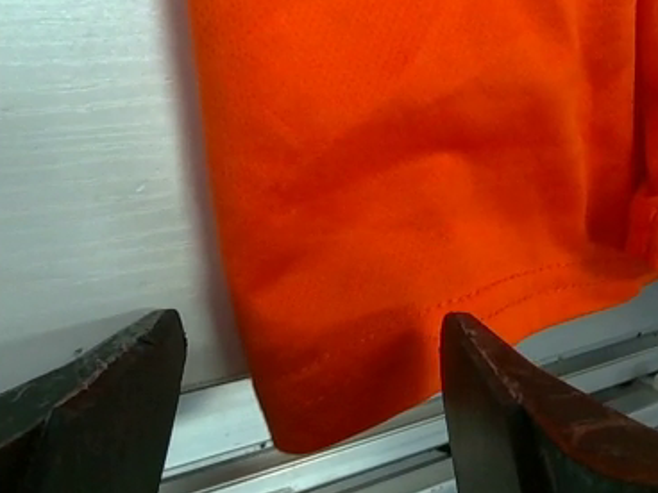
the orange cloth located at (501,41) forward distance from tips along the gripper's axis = 6.0 centimeters
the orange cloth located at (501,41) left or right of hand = right
